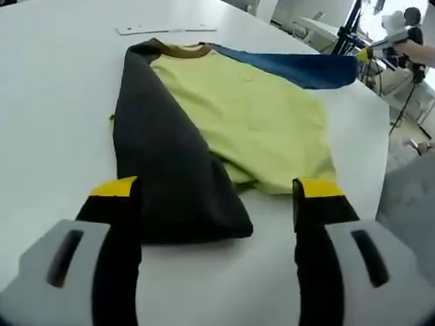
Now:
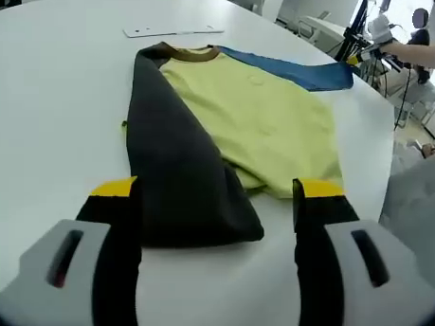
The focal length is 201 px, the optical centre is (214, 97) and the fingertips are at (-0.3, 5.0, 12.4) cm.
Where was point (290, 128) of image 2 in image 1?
[282, 124]
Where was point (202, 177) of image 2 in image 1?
[189, 171]
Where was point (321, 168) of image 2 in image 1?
[314, 164]
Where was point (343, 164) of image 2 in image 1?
[337, 161]
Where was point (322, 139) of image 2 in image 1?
[315, 136]
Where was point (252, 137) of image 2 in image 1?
[242, 133]
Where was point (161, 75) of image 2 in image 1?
[151, 70]
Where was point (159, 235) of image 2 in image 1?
[149, 232]
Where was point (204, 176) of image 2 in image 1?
[191, 170]
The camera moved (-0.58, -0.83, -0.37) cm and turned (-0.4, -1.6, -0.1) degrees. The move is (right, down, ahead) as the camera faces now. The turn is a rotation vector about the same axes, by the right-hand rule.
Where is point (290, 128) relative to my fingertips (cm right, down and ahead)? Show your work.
In image 1: (282, 124)
Lens distortion: small
With the camera's turn undone = (282, 124) rotated by (0.4, 1.6, 0.1) degrees = (288, 123)
Shift in y = 123 - 128 = -5 px, too small to triangulate
Depth ~ 28.4 cm
Right of the camera ~ 11.4 cm
Down from the camera ~ 4.7 cm
From the fingertips = (right, down, depth) - fingertips = (11.4, 4.7, 28.4) - (-0.3, 5.0, 12.4) = (11.7, -0.3, 16.0) cm
Between the fingers? no
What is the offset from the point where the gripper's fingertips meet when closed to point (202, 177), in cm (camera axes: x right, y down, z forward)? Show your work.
In image 1: (189, 171)
Lens distortion: small
With the camera's turn undone = (189, 171) rotated by (0.4, 1.6, 0.1) degrees = (195, 169)
Shift in y = 169 - 177 = -8 px, too small to triangulate
Depth ~ 15.5 cm
Right of the camera ~ -1.0 cm
Down from the camera ~ 6.6 cm
From the fingertips = (right, down, depth) - fingertips = (-1.0, 6.6, 15.5) - (-0.3, 5.0, 12.4) = (-0.7, 1.6, 3.1) cm
Between the fingers? no
